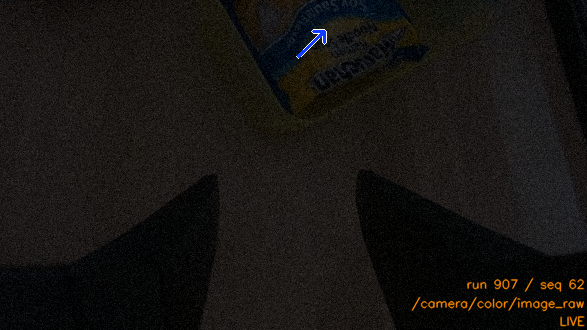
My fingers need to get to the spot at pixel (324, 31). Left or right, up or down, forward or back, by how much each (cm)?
4.0cm right, 3.6cm up, 16.1cm forward

